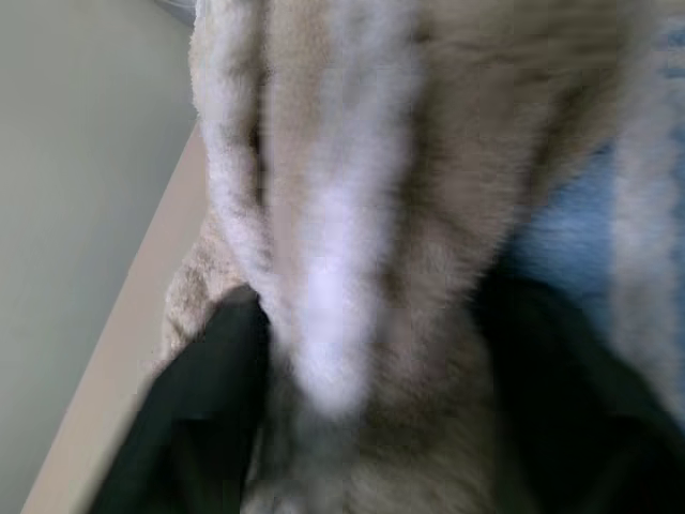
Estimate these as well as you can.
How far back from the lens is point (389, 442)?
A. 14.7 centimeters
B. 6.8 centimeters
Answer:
B.
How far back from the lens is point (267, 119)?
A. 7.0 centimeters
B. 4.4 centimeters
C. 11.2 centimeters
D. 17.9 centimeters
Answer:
A.
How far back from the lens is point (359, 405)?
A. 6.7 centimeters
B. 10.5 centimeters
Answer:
A.
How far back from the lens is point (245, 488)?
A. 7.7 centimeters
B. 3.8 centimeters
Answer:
A.
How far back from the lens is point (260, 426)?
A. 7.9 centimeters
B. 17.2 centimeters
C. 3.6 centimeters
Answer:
A.
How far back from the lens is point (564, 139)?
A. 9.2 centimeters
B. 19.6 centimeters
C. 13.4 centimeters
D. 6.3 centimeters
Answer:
D.
